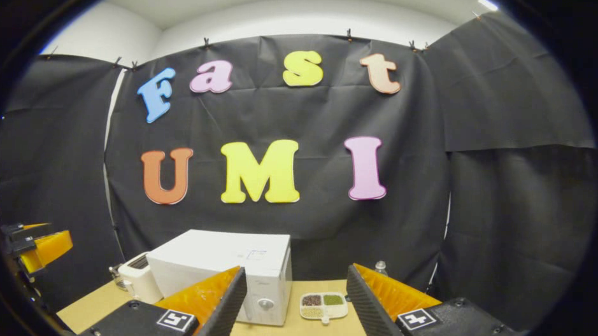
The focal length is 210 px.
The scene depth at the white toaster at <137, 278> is 35.8 cm.
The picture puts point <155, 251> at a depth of 47.6 cm.
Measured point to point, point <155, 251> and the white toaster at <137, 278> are 13.0 cm apart.
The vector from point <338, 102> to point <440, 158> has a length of 57.1 cm.
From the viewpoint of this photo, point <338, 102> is 89.3 cm away.
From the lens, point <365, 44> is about 89.6 cm away.
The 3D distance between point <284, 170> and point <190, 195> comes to 47.7 cm.
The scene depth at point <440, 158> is 81.4 cm.
